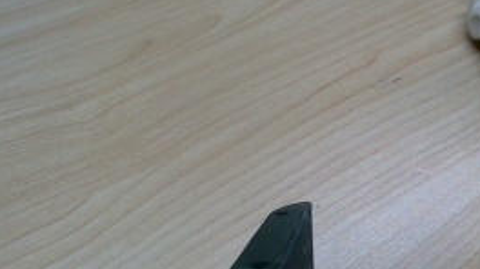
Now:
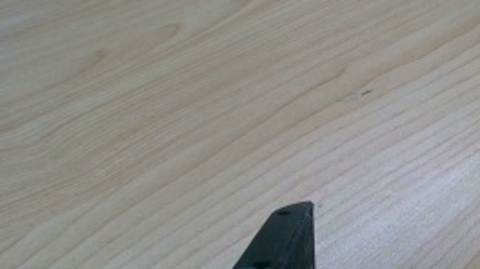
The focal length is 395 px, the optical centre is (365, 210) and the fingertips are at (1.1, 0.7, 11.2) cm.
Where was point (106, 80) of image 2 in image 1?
[154, 65]
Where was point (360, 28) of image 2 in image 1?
[390, 21]
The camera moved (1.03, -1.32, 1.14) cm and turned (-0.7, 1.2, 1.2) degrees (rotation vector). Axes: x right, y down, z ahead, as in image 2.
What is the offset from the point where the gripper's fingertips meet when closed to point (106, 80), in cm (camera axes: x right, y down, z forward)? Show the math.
In image 1: (154, 65)
Lens distortion: small
Corrected for the turn = (154, 65) rotated by (0.7, -1.2, -1.2) degrees = (139, 62)
Parallax in x = 139 - 106 = 33 px
Pixels from centre = 139 - 365 = -226 px
Depth = (focal length * move right - pixels from centre * move ahead) / parallax = (395 * 1.03 - (-226) * 1.14) / 33 = (406.85 - (-257.64)) / 33 = 664.49 / 33 = 20.1 cm
Right of the camera ~ -13.3 cm
Down from the camera ~ -6.7 cm
From the fingertips = (right, down, depth) - fingertips = (-13.3, -6.7, 20.1) - (1.1, 0.7, 11.2) = (-14.4, -7.4, 8.9) cm
Between the fingers? no
